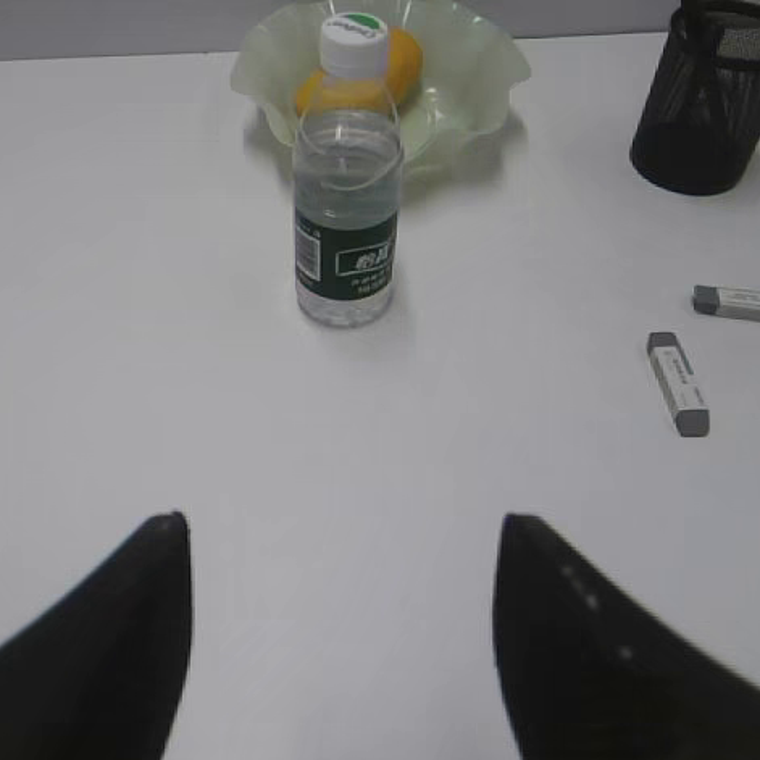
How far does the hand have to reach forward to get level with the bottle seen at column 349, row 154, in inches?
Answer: 12.1 in ahead.
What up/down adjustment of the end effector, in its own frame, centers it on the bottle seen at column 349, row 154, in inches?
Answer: It's 1.1 in up in the gripper's frame.
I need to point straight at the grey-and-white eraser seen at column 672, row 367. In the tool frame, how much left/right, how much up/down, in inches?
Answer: Go 7.4 in right and 3.5 in down.
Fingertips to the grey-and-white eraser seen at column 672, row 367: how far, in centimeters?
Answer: Approximately 37.6 cm.
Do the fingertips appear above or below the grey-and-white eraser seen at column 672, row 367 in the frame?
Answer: The fingertips appear below the grey-and-white eraser seen at column 672, row 367 in the frame.
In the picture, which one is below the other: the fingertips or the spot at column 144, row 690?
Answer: In the picture, the spot at column 144, row 690 is below the fingertips.
